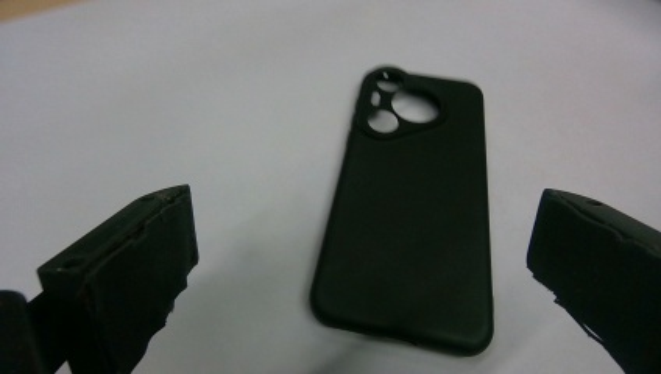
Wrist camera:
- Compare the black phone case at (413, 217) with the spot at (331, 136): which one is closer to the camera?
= black phone case at (413, 217)
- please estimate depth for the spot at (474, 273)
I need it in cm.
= 14.8
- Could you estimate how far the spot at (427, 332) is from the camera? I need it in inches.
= 5.3
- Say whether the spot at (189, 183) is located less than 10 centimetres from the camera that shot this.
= Nope.
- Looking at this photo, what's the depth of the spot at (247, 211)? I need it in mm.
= 177
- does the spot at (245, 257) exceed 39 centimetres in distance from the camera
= Nope.
